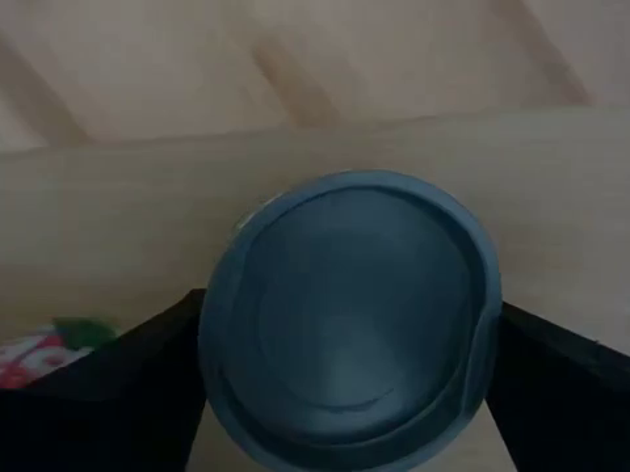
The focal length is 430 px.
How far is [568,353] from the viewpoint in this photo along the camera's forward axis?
0.072m

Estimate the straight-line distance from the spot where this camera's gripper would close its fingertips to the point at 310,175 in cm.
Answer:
4.0

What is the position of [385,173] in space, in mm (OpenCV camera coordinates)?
(14, -12, 83)

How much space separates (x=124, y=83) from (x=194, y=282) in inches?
7.46

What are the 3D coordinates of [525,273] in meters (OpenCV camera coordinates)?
(0.060, 0.011, 0.122)

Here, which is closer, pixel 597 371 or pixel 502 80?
pixel 597 371

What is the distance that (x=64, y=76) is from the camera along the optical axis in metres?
0.261

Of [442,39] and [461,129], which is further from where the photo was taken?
[442,39]

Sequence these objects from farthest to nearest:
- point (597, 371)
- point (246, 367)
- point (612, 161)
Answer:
point (612, 161) > point (246, 367) > point (597, 371)

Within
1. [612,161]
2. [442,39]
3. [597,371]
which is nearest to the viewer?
[597,371]

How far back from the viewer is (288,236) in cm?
8.7

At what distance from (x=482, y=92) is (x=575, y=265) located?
0.162 metres

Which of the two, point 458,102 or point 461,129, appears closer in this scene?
point 461,129

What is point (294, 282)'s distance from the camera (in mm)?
89

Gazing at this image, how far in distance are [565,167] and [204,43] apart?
0.707 feet

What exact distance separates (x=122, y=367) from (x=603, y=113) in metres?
0.129

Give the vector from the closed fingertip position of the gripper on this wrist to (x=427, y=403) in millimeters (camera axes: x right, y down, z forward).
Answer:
(15, 17, -17)

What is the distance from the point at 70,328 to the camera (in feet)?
0.405

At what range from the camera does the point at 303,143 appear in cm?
11.9

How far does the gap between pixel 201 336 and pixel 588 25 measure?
0.277m

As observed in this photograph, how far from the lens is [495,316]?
0.090 meters

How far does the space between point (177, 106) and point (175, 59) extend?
28mm

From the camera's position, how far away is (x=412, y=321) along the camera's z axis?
9.2cm

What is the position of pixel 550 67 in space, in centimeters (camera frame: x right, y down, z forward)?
(13.7, -9.8, 24.6)

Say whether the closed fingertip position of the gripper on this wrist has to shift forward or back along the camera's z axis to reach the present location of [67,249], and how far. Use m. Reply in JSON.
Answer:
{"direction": "forward", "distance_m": 0.018}

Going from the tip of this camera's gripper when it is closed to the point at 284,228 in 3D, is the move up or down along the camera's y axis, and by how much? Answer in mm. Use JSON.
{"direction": "up", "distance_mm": 22}

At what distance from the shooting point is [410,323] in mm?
92
